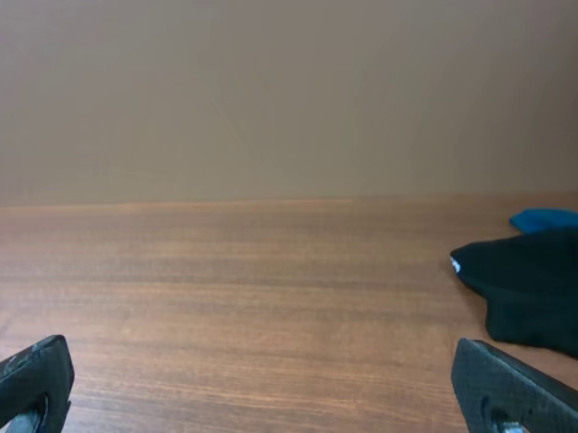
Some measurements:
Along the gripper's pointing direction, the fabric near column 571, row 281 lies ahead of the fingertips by 9.0 inches.
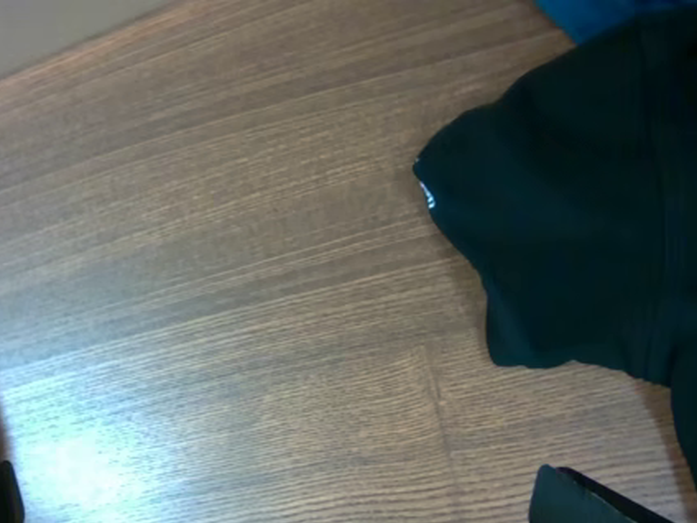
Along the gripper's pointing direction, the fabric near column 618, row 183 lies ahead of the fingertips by 7.4 inches.
